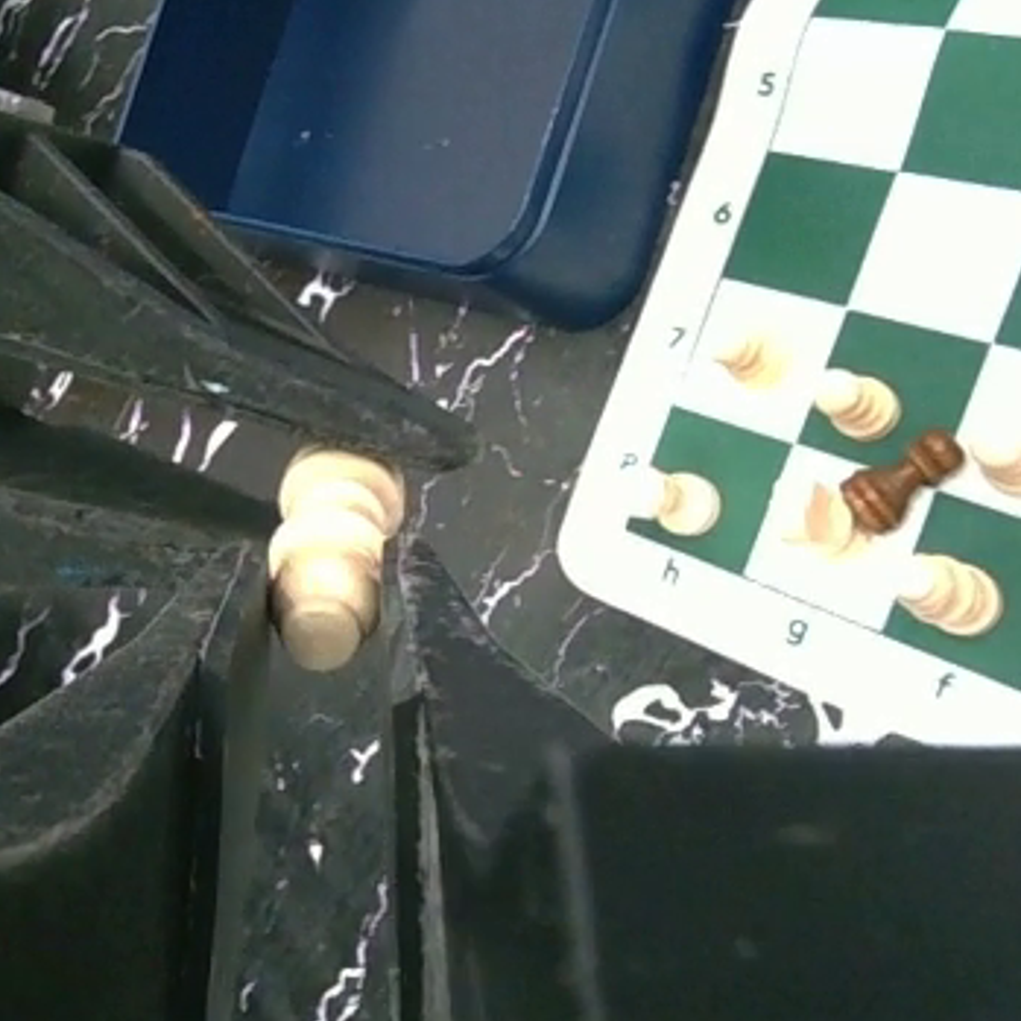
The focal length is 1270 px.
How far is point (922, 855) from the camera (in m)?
0.032
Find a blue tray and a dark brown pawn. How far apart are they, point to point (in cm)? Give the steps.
Blue tray: at (431, 54), depth ≈ 43.2 cm
Dark brown pawn: at (879, 492), depth ≈ 29.7 cm
Offset across the image ≈ 17.3 cm
Depth offset = 43.2 - 29.7 = 13.5 cm
Straight-line distance = √(offset across the image² + depth offset²) = √(17.3² + 13.5²) = 21.9 cm
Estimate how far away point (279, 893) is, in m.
0.404
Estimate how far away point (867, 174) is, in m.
0.327
